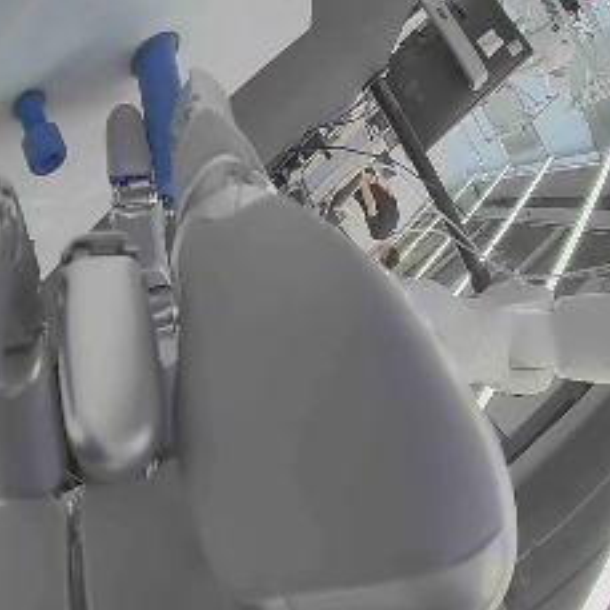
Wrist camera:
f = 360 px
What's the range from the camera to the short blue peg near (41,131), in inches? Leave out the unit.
3.2
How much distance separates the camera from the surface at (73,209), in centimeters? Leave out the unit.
17.2
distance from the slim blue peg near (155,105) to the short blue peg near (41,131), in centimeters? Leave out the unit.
4.1
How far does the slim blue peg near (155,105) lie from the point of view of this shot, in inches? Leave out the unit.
4.3
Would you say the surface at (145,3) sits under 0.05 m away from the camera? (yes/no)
no
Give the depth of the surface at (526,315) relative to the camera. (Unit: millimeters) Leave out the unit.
429
